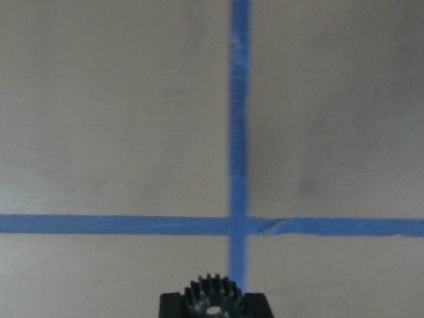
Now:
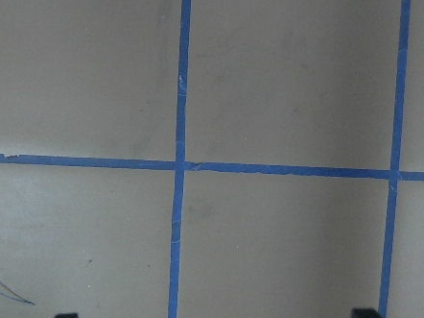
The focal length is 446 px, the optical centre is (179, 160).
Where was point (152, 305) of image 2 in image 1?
out of view
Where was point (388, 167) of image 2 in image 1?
out of view
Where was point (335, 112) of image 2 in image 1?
out of view
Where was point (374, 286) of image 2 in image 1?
out of view
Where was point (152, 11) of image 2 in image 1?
out of view
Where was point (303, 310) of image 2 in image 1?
out of view
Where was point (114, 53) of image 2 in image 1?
out of view
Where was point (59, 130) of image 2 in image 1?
out of view
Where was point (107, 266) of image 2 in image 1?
out of view
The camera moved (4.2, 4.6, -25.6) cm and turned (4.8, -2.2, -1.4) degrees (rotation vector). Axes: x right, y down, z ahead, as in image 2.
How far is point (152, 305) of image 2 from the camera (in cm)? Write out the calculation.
Same point in image 1: out of view, so can't triangulate
Depth by eye: about 50.0 cm
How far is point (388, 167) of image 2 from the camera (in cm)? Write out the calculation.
Same point in image 1: out of view, so can't triangulate
Depth by eye: about 49.5 cm
